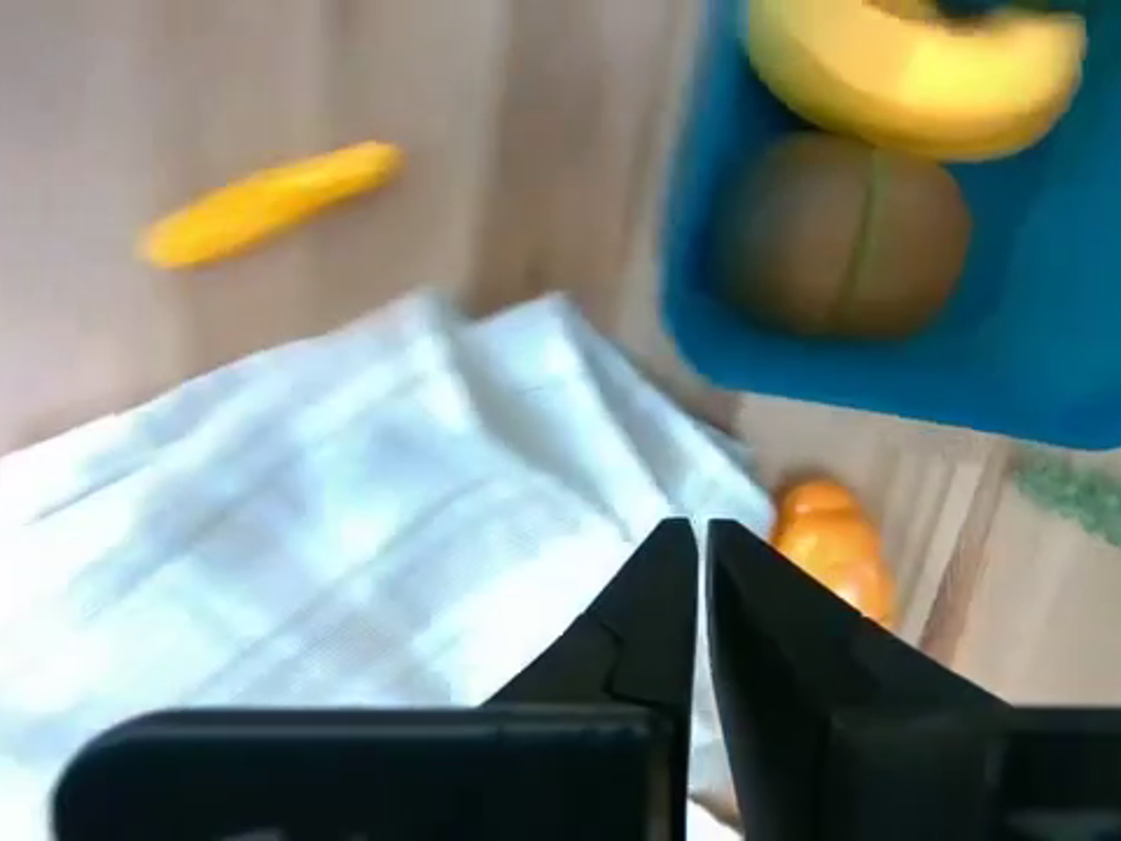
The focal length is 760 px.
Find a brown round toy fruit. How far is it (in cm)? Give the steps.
Position in the image: (848, 213)
Endpoints: (727, 209), (959, 273)
Apparent size = √((959 − 727)² + (273 − 209)²) = 241 px
Physical size ≈ 5.9 cm
Depth = focal length × physical size ÷ apparent size = 760 × 5.9 ÷ 241 = 18.6 cm
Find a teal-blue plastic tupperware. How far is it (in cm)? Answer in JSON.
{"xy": [1117, 211], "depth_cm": 19.2}
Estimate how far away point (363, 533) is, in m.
0.205
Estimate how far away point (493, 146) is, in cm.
20.3
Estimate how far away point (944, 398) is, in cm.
17.9
